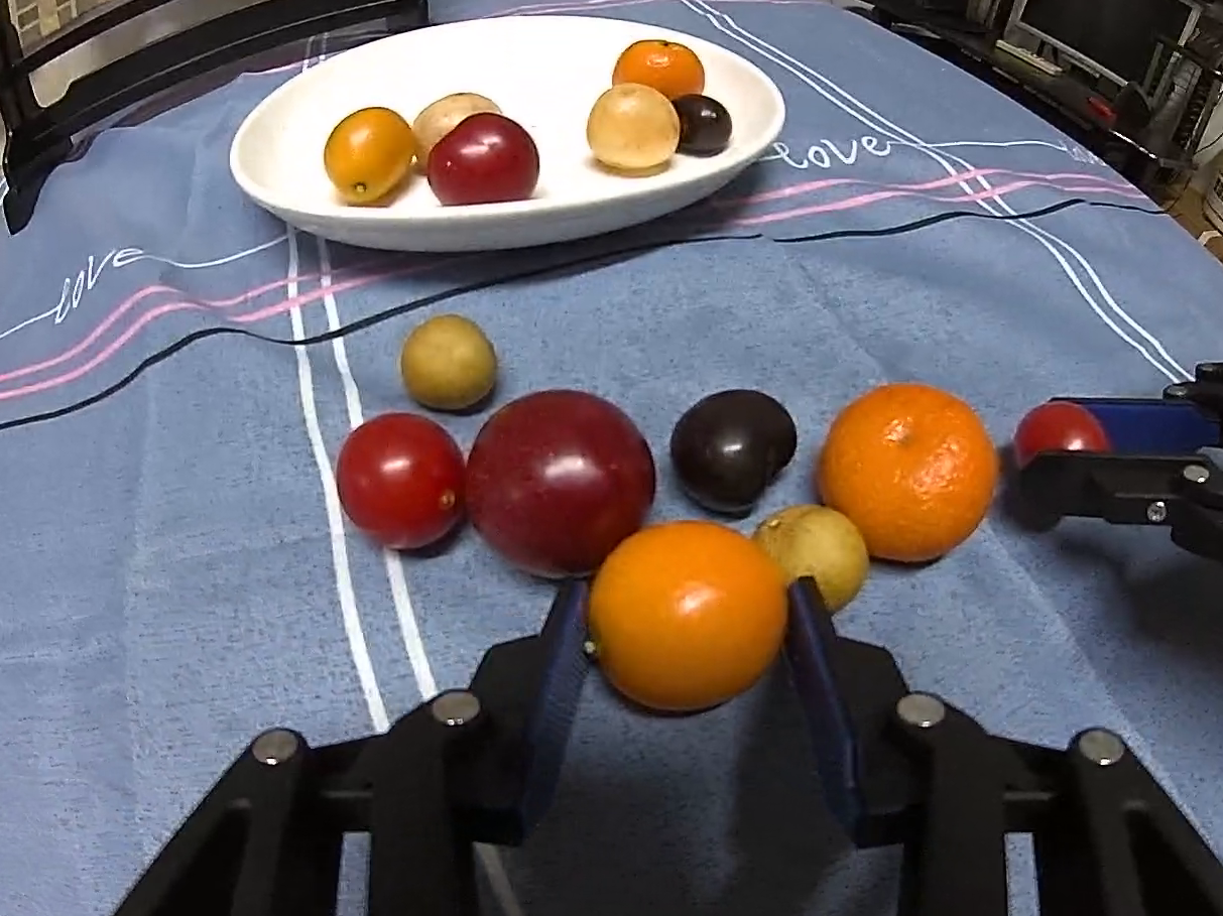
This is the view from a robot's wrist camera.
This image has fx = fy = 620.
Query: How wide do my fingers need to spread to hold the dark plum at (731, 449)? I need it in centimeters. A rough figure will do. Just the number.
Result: 3
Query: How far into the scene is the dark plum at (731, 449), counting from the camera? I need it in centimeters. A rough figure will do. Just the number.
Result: 14
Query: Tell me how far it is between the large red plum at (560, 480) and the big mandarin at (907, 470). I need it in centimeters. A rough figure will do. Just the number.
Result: 8
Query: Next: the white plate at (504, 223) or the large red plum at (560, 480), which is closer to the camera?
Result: large red plum
